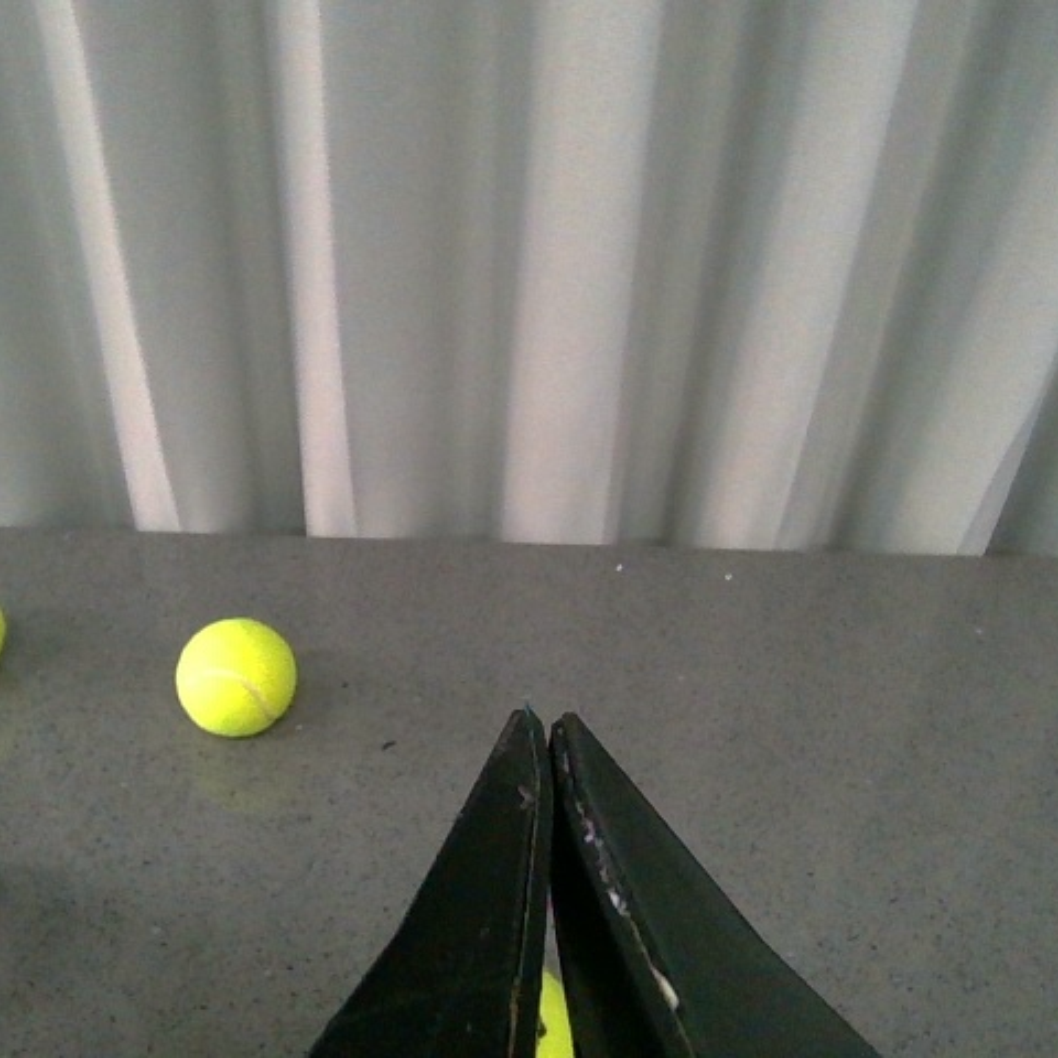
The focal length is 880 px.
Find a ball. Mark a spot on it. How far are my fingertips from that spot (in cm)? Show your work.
Where the fingertips would meet: at (523, 736), depth ≈ 10.0 cm
Ball: at (236, 673), depth ≈ 48.6 cm
Forward = object depth - fingertip depth = 48.6 - 10.0 = 38.6 cm
Right of the fingertips ≈ -12.8 cm
Down from the fingertips ≈ 5.2 cm
Total distance = √(forward² + right² + down²) = √(38.6² + (-12.8)² + 5.2²) = 41.0 cm
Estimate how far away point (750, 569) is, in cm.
68.2
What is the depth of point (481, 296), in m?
0.621
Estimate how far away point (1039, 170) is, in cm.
55.9
